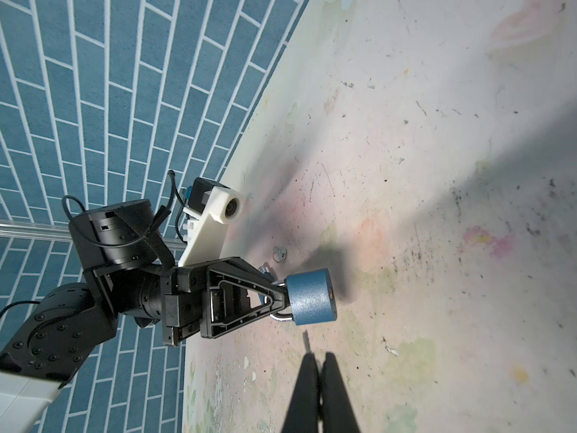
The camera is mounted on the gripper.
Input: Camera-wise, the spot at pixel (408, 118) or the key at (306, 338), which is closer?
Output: The spot at pixel (408, 118) is closest.
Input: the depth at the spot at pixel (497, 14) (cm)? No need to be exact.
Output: Approximately 15 centimetres.
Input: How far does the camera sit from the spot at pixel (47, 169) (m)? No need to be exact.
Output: Close to 0.65 metres.
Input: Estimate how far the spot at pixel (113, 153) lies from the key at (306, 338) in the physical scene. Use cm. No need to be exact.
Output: Looks like 62 centimetres.
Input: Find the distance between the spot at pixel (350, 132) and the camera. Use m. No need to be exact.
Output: 0.27 metres.
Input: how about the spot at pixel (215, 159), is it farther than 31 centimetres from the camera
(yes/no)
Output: Yes.
